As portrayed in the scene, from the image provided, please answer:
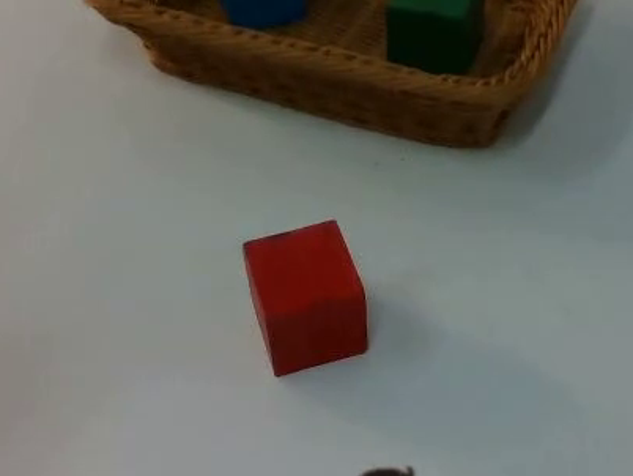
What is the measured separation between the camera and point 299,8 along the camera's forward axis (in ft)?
2.15

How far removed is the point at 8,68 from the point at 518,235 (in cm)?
35.9

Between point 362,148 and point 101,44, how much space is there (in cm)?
21.0

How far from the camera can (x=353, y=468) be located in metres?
0.43

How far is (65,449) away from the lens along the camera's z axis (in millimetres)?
452

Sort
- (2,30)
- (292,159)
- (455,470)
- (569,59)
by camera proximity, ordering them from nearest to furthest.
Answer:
(455,470), (292,159), (569,59), (2,30)

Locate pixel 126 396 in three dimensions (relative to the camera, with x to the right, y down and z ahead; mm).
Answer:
(-91, 77, 470)

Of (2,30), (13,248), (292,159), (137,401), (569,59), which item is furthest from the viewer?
(2,30)

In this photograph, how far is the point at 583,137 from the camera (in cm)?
57.6

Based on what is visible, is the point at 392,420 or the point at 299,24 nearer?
the point at 392,420

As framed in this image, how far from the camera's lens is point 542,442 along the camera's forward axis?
0.43 metres

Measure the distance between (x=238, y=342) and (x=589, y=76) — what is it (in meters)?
0.30

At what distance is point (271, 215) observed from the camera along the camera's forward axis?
549 mm

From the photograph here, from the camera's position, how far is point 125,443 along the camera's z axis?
0.45 meters

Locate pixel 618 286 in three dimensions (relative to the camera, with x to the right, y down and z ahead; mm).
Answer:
(158, 25, 494)

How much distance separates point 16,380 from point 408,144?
25.9 cm

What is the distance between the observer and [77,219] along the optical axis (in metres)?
0.56

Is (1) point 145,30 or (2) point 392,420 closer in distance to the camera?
(2) point 392,420

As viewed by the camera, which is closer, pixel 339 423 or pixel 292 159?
pixel 339 423

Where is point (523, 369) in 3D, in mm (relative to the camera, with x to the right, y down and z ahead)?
(101, 64, 462)

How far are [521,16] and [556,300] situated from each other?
0.24m

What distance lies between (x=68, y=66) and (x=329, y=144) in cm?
19.3

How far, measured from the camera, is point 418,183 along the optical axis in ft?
1.83
